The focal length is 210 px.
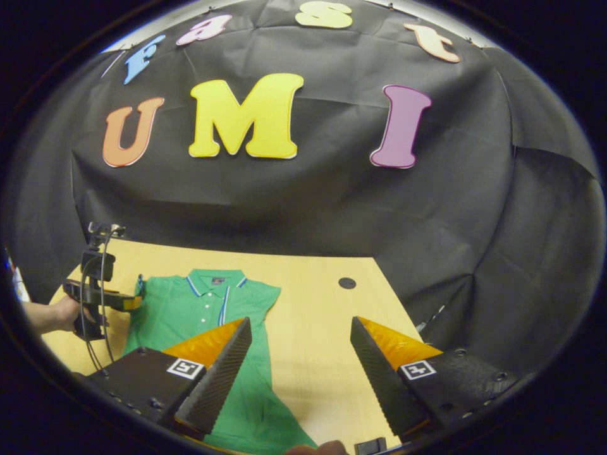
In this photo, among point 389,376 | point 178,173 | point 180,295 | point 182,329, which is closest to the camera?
point 389,376

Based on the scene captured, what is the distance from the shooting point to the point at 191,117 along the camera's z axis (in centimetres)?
48.1

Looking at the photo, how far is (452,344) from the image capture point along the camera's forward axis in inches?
21.12

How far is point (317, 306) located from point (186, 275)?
392 mm

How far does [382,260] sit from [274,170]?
0.523 meters

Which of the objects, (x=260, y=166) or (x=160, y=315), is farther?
(x=260, y=166)

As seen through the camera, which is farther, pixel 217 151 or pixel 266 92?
pixel 217 151

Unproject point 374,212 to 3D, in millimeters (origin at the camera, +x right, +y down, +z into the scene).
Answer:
(232, -59, 638)

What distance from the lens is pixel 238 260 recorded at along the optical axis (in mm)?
630

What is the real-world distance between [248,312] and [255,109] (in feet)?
2.005

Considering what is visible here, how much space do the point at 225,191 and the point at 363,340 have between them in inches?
23.96

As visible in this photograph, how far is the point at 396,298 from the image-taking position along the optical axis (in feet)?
1.681

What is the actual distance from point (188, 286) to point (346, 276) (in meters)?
0.470

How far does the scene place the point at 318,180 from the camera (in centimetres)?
58.8

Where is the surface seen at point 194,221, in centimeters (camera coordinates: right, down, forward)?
(-38.8, -2.7, 65.0)

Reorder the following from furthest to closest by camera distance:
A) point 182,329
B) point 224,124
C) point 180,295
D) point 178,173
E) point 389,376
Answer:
point 178,173 > point 224,124 > point 180,295 > point 182,329 > point 389,376

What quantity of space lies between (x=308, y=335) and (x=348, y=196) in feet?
1.510

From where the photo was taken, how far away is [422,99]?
0.416 meters

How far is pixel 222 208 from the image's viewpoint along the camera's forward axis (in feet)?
2.066

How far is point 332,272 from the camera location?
2.039ft

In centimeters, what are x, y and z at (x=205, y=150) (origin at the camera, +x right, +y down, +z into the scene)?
(-30.3, -27.4, 53.4)

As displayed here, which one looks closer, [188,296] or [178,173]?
[188,296]

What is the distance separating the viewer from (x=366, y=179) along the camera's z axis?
0.580 metres
